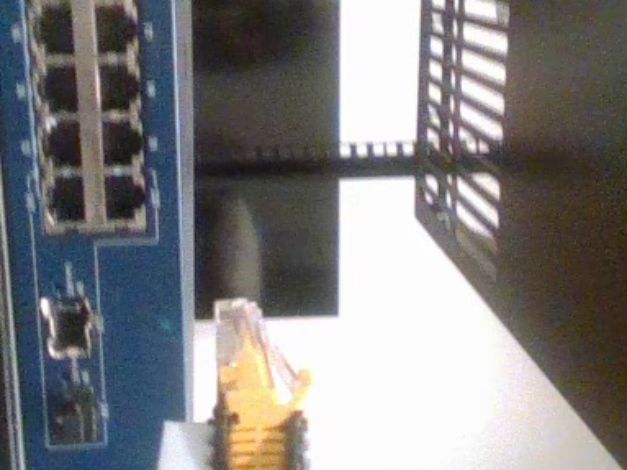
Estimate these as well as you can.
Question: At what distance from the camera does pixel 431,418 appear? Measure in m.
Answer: 3.143 m

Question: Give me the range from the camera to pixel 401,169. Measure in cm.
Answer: 97.8 cm

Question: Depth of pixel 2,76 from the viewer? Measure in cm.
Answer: 23.6 cm

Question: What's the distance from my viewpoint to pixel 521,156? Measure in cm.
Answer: 45.4 cm

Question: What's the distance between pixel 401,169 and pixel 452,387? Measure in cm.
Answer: 222.2 cm

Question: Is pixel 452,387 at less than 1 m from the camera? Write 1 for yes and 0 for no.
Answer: 0

